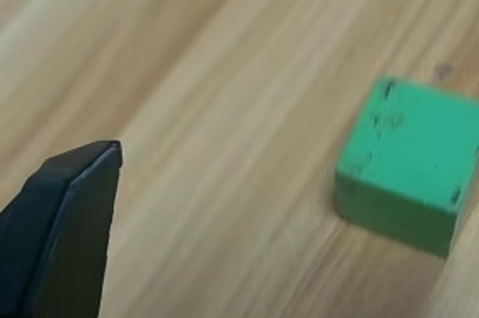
Does the green block at [409, 161] have a width larger than 2 cm?
a: No
b: Yes
b
To get the green block at [409, 161] to the horizontal middle of the wrist-camera image, which way does it need to be moved sideways?
a: left
b: right
a
